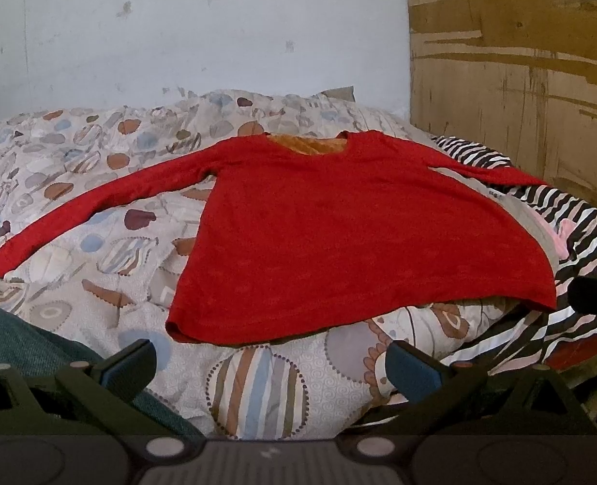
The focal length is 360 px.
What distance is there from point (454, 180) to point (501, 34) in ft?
2.750

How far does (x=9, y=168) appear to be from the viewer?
23.77 inches

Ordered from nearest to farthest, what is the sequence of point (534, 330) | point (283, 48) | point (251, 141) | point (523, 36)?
point (534, 330) → point (251, 141) → point (523, 36) → point (283, 48)

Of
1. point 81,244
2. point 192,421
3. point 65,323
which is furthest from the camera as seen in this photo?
point 81,244

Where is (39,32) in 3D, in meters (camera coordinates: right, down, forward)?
(-1.314, -1.129, 1.264)

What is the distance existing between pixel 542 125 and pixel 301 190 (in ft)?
2.785

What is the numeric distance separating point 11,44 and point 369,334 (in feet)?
7.185

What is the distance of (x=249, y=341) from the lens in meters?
0.282

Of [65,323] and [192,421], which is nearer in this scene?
[192,421]

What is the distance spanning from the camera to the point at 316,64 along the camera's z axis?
1600 mm

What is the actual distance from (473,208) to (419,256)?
0.509ft

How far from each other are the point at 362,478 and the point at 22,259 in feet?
1.711

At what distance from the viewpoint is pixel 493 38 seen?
0.956 m

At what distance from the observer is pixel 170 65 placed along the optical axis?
1.501m

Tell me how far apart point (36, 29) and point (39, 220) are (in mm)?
1647

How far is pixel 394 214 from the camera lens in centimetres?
41.6

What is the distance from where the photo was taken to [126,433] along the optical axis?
5.8cm

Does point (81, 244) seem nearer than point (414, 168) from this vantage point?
Yes

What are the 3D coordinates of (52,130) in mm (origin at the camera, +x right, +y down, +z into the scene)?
(-651, -310, 762)

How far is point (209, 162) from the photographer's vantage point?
0.617 metres

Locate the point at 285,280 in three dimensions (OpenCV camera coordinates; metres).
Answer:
(-0.012, 0.034, 0.322)

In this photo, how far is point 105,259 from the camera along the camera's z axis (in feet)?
1.249

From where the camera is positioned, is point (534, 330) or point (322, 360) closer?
point (322, 360)
